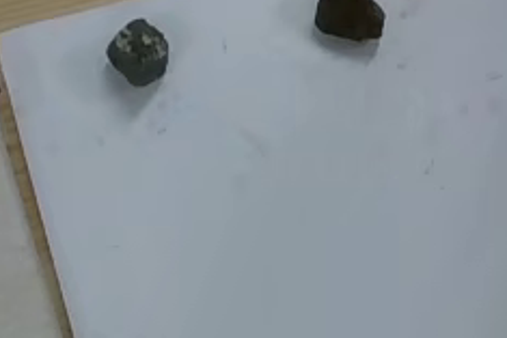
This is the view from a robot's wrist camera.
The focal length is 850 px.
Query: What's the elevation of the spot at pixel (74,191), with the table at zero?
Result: 0.0 centimetres
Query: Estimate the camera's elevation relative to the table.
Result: 28.7 centimetres
